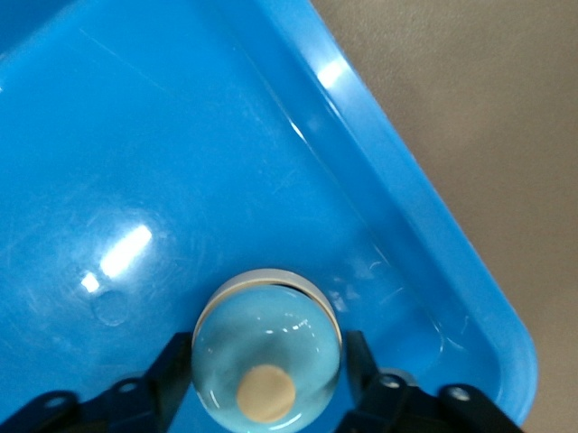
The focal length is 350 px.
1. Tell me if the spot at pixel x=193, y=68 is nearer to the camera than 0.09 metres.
No
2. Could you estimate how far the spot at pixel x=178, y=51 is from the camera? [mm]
The camera is 143 millimetres from the spot at pixel x=178, y=51.
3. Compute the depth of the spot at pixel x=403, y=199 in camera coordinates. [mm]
It's 124 millimetres away.
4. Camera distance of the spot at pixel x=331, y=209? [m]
About 0.152 metres.
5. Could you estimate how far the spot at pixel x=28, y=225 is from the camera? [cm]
Roughly 15.1 centimetres from the viewpoint.
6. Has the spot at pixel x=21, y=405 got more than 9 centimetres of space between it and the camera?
Yes
